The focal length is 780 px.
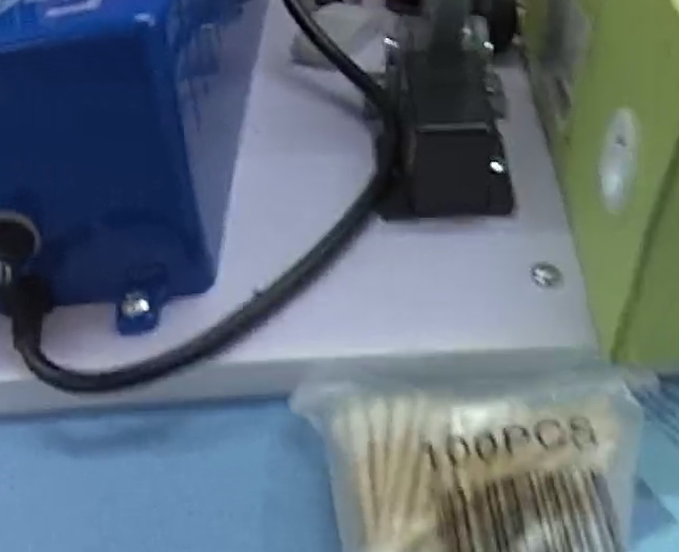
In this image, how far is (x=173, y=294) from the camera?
20.7 centimetres

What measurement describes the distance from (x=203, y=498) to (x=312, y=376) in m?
0.04

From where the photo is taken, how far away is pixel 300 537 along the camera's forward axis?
0.17 m

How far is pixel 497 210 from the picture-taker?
221 mm

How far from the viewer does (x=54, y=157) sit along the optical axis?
17.4 centimetres

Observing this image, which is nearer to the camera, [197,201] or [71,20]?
[71,20]

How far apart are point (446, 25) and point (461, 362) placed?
10.3 centimetres

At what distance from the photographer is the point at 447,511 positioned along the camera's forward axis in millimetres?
143

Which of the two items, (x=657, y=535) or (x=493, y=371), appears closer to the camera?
(x=657, y=535)

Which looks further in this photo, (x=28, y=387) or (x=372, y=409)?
(x=28, y=387)

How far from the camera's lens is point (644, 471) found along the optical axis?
0.18 metres

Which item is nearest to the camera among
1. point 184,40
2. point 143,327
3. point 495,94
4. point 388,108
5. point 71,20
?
point 71,20

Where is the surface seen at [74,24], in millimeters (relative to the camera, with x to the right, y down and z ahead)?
(-58, -54, 155)

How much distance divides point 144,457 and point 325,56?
6.21 inches

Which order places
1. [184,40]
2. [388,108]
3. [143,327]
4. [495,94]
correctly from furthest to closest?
[495,94], [388,108], [143,327], [184,40]

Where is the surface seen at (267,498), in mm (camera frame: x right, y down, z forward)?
(-18, 52, 181)

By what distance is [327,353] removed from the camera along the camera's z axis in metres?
0.19

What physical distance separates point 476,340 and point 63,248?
0.11 metres

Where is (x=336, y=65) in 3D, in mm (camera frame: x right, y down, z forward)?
(-3, -70, 258)

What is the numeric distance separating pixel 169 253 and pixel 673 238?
121 mm

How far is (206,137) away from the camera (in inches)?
7.98

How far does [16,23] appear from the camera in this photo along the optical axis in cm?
15.8

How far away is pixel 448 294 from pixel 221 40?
0.332 feet
